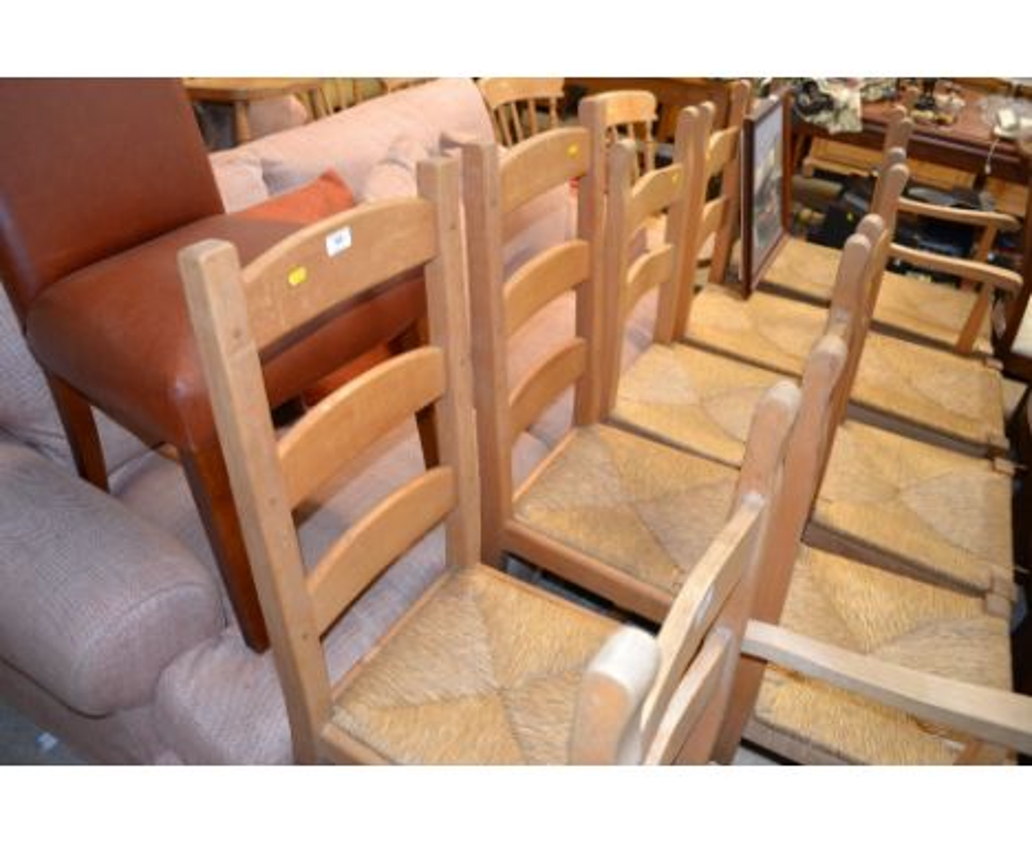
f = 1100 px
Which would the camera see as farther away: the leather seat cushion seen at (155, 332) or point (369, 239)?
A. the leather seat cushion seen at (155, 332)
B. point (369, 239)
A
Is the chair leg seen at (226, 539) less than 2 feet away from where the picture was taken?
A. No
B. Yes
A
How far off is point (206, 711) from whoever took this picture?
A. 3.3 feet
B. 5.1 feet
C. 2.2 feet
B
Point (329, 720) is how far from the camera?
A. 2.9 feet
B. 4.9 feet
B
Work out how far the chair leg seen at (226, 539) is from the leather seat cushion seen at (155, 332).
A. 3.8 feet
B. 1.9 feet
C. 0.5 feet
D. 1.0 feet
D
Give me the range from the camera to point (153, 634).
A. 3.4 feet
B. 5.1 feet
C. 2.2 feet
B
